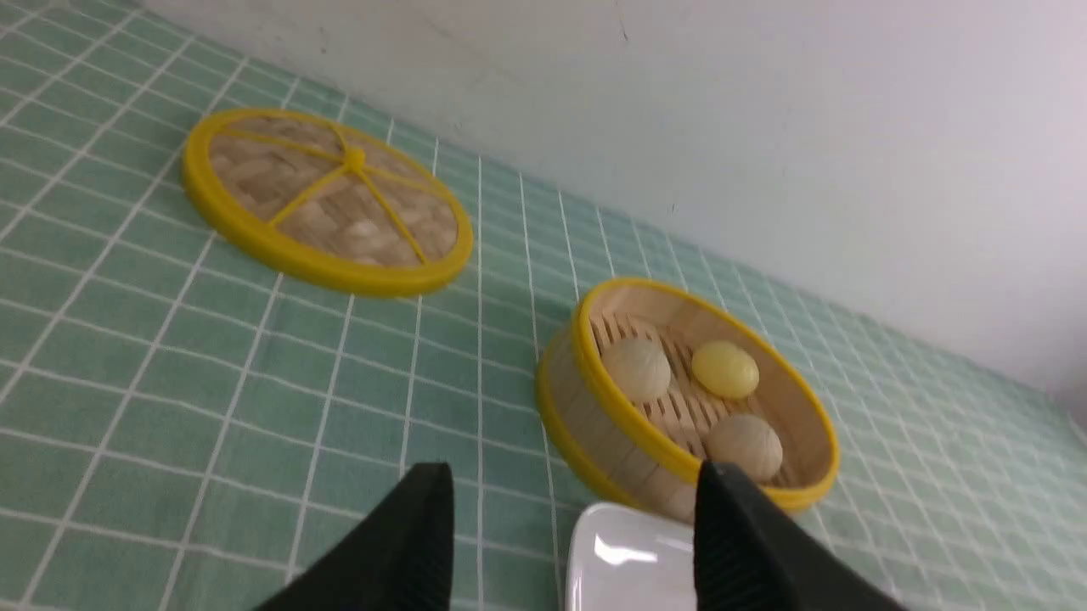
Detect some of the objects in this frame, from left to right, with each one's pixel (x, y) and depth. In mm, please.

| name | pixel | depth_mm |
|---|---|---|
| round steamer lid | [314, 199] | 554 |
| white tray | [622, 557] | 457 |
| round steamer basket | [648, 456] | 476 |
| yellow bun | [728, 372] | 603 |

